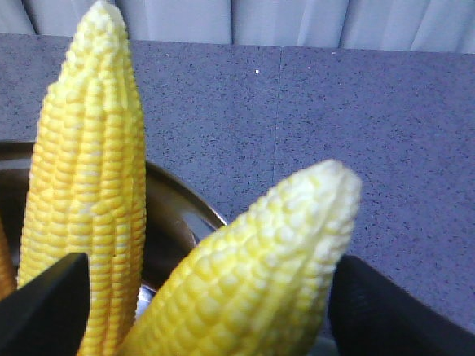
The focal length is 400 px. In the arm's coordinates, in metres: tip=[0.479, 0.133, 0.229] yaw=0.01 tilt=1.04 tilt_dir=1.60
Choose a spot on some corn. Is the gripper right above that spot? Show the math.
Corn: at (86, 191)
Going straight down, the gripper lands at: (215, 283)
Offset right in the picture ≈ -0.047 m
Offset up in the picture ≈ 0.036 m
Picture right, in the arm's axes = (cos(yaw), sin(yaw)) = (cos(0.01), sin(0.01)) = (1.000, 0.010)
Picture up, in the arm's axes = (-sin(yaw), cos(yaw)) = (-0.010, 1.000)
Move = offset right × picture right + offset up × picture up = -0.047 × (1.000, 0.010) + 0.036 × (-0.010, 1.000) = (-0.047, 0.036) m
New position = tip + move = (0.479, 0.133) + (-0.047, 0.036) = (0.432, 0.169) m
Length of the move = √((-0.047)² + 0.036²) = 0.059 m
Lined up (within 0.02 m)? 0.059 ≥ 0.02, so no
